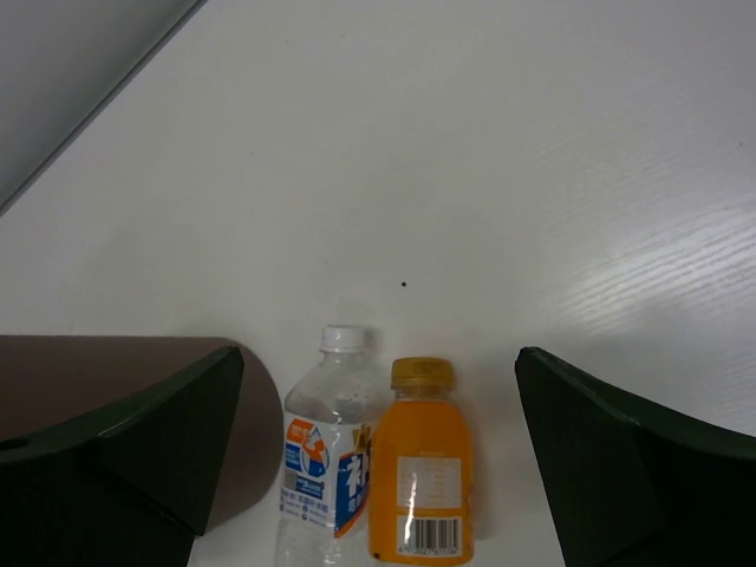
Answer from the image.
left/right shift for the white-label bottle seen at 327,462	left: 0.034 metres
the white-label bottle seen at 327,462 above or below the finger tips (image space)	below
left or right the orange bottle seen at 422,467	right
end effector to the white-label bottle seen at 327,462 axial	0.027 metres
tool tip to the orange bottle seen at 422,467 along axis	0.014 metres
